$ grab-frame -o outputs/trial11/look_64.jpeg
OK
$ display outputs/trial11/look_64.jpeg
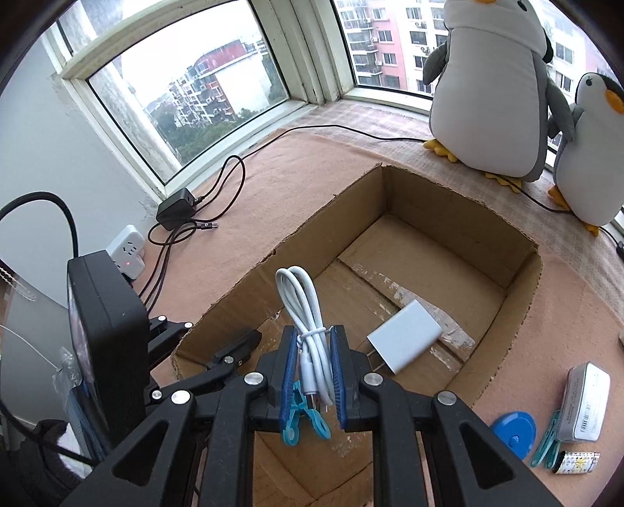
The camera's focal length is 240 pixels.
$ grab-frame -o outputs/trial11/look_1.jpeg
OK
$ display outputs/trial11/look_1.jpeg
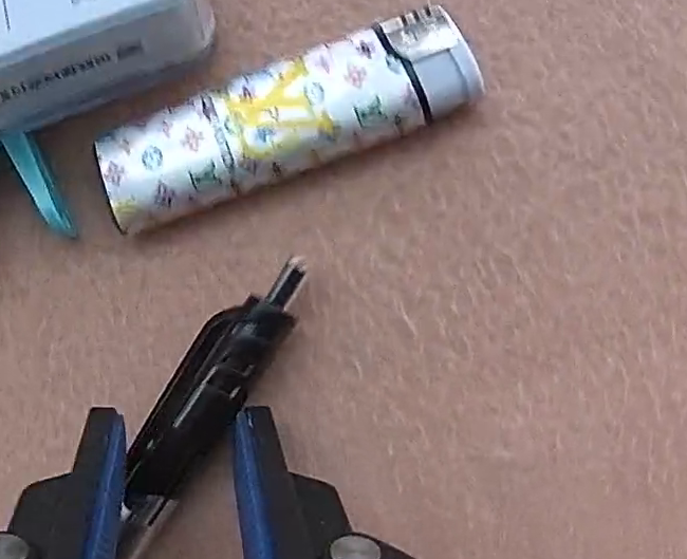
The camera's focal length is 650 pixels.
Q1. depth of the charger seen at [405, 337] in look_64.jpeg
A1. Around 15.9 cm

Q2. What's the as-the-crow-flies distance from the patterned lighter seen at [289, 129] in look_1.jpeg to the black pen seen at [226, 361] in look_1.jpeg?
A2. Around 4.7 cm

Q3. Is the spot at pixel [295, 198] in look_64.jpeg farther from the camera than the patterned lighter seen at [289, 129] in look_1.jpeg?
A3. Yes

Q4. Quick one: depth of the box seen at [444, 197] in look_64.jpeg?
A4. Around 17.6 cm

